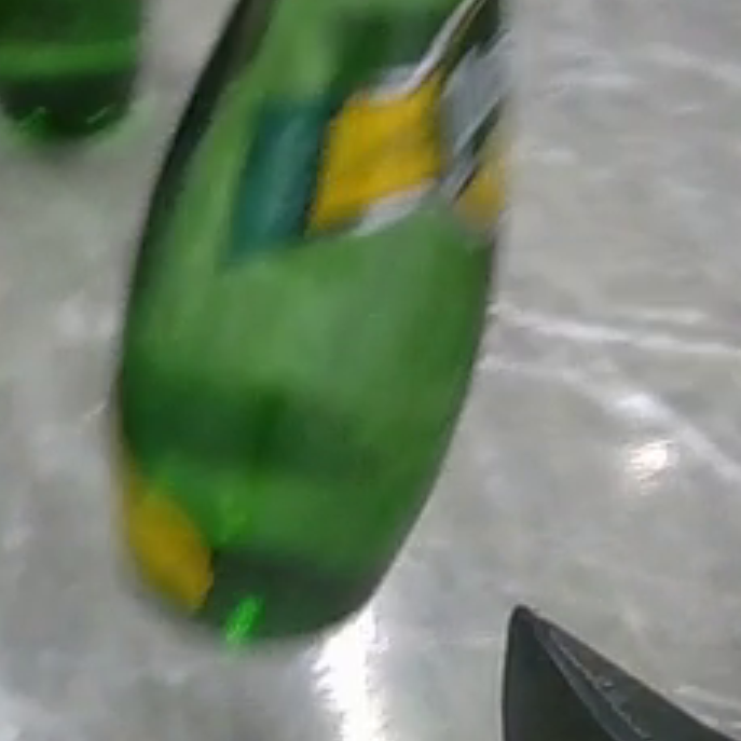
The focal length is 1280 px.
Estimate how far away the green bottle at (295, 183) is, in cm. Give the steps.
Real size ≈ 5.6 cm
Endpoints: (171, 155), (495, 230)
Size in pixels = √((495 - 171)² + (230 - 155)²) = 333 px
Depth = focal length × real size / size in pixels = 1280 × 5.6 / 333 = 21.5 cm
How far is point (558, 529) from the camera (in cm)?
40.4
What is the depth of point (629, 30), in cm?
51.3
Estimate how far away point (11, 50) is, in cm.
43.3
